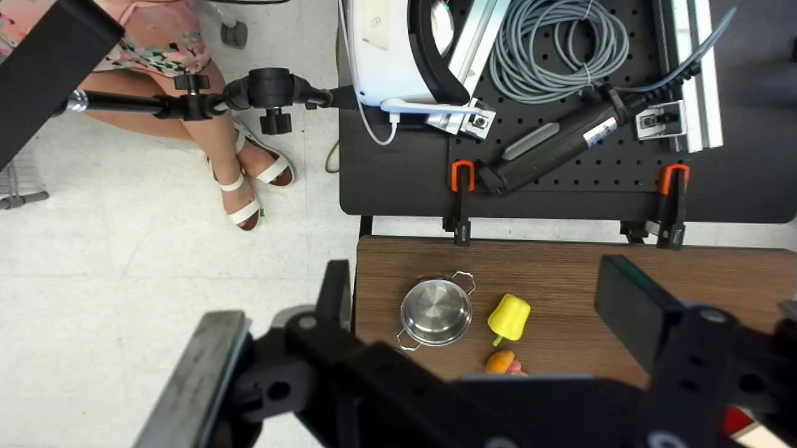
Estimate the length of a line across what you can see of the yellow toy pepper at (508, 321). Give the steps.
True span ≈ 4.9 cm
Opposite edges: (490, 315), (524, 327)
Span in the image = √((524 - 490)² + (327 - 315)²) = 36 px
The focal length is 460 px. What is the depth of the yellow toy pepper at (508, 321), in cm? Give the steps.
Depth = focal length × true span / span in the image = 460 × 4.9 / 36 = 62.6 cm
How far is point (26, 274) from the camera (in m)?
1.45
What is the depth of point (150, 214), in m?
1.42
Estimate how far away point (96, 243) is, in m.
1.43
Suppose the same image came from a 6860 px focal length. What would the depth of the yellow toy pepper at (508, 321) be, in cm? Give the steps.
Depth = focal length × true span / span in the image = 6860 × 4.9 / 36 = 933.7 cm
